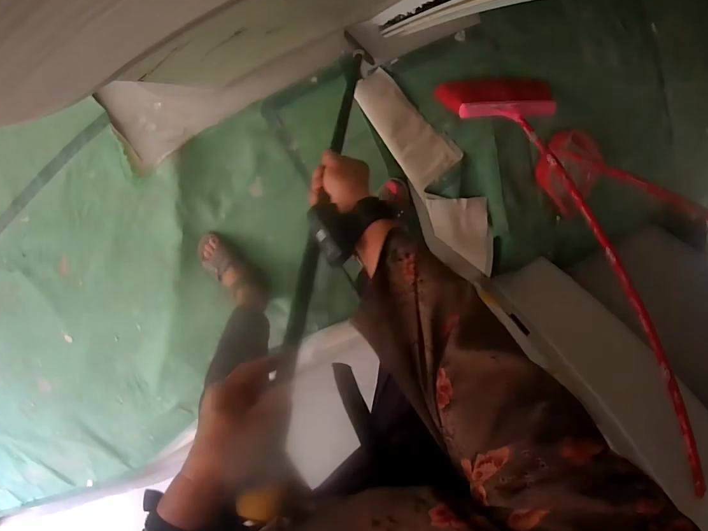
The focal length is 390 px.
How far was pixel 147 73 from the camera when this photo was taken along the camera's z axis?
23.9 cm

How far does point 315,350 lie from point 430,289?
27.98 inches

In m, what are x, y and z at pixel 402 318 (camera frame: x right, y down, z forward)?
(0.044, 0.047, 0.351)

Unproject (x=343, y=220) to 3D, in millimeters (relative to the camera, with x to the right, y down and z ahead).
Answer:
(-11, -50, 437)

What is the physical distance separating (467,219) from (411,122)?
0.304m

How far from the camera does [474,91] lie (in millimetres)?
894

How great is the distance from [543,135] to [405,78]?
432 mm

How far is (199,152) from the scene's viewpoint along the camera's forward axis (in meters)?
0.847

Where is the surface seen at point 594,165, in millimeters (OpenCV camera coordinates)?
(793, -346, 1082)

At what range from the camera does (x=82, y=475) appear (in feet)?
4.172

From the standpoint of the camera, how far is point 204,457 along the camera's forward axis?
26.6 cm

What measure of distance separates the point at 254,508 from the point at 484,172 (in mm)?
988

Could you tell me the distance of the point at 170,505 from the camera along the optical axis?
0.797 ft

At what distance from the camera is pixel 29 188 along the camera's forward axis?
0.763 meters

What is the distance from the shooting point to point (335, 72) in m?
0.831

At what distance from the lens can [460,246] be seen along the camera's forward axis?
1.074 m
